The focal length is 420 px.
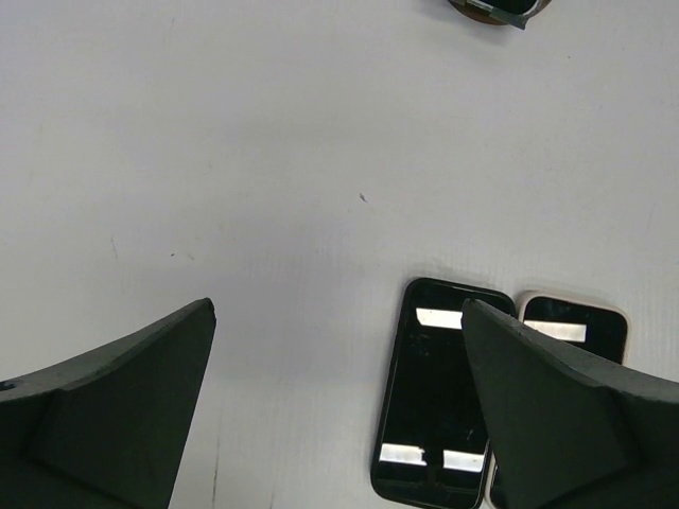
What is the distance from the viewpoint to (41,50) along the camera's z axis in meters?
0.314

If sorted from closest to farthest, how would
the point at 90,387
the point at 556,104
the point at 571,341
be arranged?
the point at 90,387 → the point at 571,341 → the point at 556,104

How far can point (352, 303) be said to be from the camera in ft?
0.963

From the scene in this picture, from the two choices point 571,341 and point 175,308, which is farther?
point 175,308

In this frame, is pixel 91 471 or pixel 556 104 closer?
pixel 91 471

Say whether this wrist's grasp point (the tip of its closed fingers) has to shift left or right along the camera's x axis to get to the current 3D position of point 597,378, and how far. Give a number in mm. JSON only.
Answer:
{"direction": "right", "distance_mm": 50}

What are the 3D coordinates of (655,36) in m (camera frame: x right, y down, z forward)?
(0.226, -0.162, 0.298)

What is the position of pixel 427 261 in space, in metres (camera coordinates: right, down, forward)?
(0.060, 0.000, 0.293)

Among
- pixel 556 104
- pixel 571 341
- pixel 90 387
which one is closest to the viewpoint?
pixel 90 387

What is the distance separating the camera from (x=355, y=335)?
292 millimetres

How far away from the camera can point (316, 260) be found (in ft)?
0.972

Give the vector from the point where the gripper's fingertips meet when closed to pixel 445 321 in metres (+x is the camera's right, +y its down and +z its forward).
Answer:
(0.071, 0.024, 0.130)

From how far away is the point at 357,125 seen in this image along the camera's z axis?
30.1 cm

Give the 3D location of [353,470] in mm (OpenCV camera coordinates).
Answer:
(8, 144, 286)

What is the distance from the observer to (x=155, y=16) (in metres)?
0.312

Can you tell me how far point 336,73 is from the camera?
304 millimetres

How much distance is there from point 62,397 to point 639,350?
1.098 feet

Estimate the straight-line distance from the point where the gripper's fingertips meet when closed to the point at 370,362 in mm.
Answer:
152

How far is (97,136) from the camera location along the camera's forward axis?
0.308m

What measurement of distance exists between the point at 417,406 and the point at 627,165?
225 millimetres

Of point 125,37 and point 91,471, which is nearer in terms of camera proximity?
point 91,471

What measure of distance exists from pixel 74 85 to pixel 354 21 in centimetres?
21.6

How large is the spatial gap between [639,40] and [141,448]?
38.8 centimetres

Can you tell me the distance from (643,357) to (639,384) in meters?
0.264

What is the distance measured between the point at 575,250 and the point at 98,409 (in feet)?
0.987

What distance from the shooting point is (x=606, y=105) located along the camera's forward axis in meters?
0.296

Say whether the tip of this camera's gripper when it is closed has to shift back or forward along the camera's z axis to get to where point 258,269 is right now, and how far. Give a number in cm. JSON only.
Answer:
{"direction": "forward", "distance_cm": 14.8}
